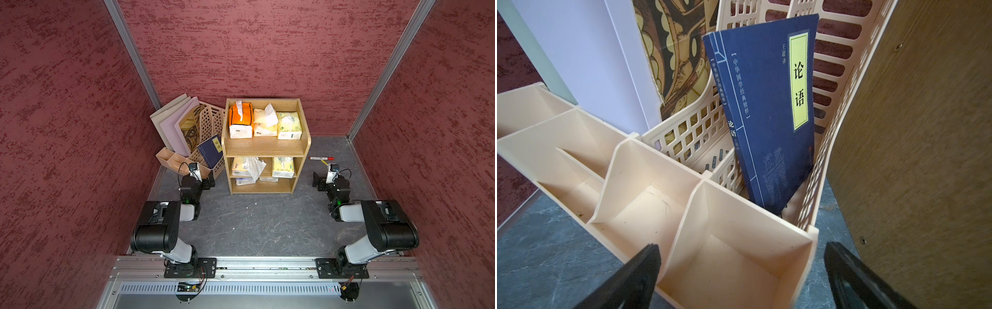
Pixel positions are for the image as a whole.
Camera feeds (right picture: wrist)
**How far must you still advance to be level with the dark blue book at pixel [772, 107] in centimetres? Answer in JSON.**
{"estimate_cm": 11}

**Give the lateral move that would center the gripper on the dark blue book at pixel [772, 107]. I need it in centimetres. Answer in JSON. Positive means right.**
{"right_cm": 3}

**wrist cam says up or down from the gripper axis for the dark blue book at pixel [772, 107]? Answer in JSON.**
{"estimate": "up"}

